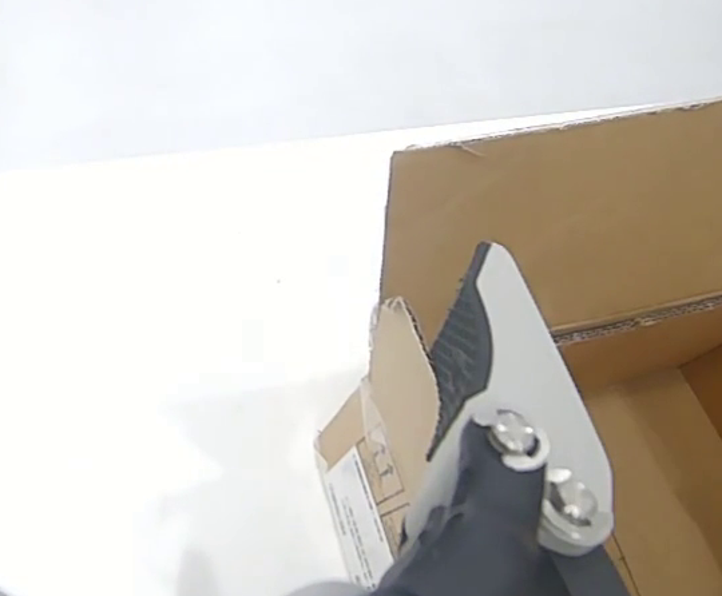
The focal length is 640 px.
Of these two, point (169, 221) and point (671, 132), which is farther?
point (169, 221)

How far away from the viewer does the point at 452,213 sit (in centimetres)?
30.7

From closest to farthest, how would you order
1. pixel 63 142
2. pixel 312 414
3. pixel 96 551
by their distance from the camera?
pixel 96 551 < pixel 312 414 < pixel 63 142

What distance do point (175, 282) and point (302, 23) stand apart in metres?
1.229

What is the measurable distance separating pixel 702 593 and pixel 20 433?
0.474m

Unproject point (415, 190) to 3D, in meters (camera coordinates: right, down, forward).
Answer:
(0.023, -0.046, 0.292)

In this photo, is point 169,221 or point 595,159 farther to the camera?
point 169,221

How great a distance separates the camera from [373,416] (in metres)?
0.360

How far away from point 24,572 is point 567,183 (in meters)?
0.392

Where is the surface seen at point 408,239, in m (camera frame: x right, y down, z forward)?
(0.021, -0.026, 0.307)

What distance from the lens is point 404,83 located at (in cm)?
152.9

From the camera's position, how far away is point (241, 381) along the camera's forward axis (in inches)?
19.17

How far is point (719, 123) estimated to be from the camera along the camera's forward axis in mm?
337

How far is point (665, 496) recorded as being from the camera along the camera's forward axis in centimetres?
53.6

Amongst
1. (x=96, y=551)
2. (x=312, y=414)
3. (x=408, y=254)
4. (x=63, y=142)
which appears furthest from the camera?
(x=63, y=142)

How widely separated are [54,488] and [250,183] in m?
0.299

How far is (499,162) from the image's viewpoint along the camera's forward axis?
0.983 feet

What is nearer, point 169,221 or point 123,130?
point 169,221

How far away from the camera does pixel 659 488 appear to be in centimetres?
53.8

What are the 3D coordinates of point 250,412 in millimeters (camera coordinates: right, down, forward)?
(-79, 85, 480)

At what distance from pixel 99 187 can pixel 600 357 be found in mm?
391

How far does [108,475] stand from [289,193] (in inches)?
11.07

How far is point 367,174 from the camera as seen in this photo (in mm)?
599
